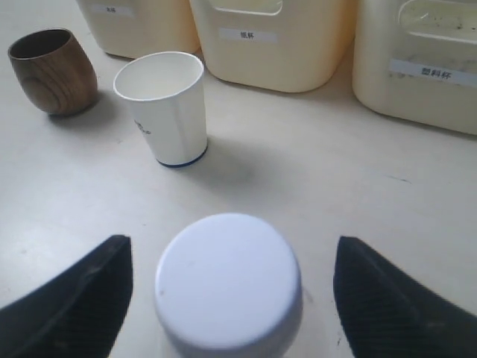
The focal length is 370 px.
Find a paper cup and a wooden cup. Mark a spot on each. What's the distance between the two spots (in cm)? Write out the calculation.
Paper cup: pixel (159, 85), depth ≈ 34.1 cm
Wooden cup: pixel (54, 70), depth ≈ 36.8 cm
Offset in the image plane ≈ 11.2 cm
Depth offset = 36.8 − 34.1 = 2.7 cm
Straight-line distance = √(offset in the image plane² + depth offset²) = √(11.2² + 2.7²) = 11.5 cm
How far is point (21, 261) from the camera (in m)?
0.290
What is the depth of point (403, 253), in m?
0.257
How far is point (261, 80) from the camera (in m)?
0.397
